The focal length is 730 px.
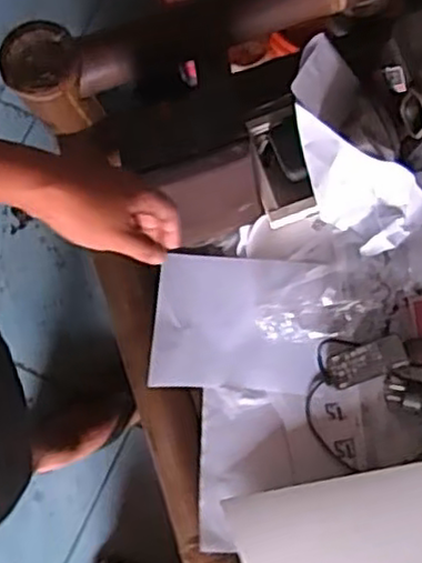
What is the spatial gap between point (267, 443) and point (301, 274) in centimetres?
20.2

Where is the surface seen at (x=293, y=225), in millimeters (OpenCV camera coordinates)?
(104, -70, 906)

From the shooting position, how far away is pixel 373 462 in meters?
0.842

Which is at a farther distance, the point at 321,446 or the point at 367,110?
the point at 321,446

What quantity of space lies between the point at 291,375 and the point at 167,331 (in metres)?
0.158

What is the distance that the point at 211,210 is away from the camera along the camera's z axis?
809mm

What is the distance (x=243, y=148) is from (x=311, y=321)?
0.245 m

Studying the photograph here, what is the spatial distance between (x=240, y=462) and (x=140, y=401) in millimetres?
137

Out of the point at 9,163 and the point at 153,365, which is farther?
the point at 153,365

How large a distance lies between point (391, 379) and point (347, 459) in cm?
10.4

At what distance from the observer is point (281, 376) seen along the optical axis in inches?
35.03

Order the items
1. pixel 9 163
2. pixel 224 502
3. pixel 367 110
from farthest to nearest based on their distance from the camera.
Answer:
1. pixel 224 502
2. pixel 367 110
3. pixel 9 163

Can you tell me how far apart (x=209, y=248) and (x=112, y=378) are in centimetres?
39.6

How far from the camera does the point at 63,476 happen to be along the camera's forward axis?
46.99 inches

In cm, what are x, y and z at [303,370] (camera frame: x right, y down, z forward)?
(11.2, 10.5, 88.6)

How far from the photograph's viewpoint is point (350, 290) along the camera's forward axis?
89.1 centimetres

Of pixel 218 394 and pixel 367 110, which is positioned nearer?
pixel 367 110

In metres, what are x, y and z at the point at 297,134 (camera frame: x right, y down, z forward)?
(0.106, -0.180, 0.881)

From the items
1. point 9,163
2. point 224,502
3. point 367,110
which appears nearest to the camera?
point 9,163

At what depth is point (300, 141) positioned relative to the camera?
875 mm

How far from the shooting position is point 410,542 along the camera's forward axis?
2.724ft

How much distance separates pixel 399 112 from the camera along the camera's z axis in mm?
792

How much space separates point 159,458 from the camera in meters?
0.888
